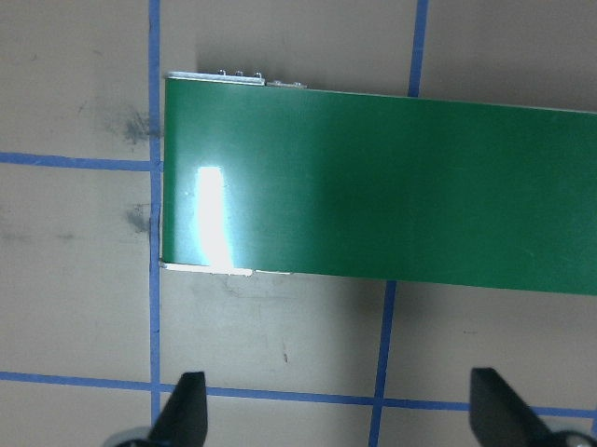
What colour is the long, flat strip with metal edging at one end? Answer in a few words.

Dark green

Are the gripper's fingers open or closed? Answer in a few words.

They are open.

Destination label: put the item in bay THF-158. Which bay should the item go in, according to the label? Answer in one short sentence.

The item should go in bay THF-158.

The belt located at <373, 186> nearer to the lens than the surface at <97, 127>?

Yes.

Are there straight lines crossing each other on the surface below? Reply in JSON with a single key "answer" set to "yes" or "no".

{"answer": "yes"}

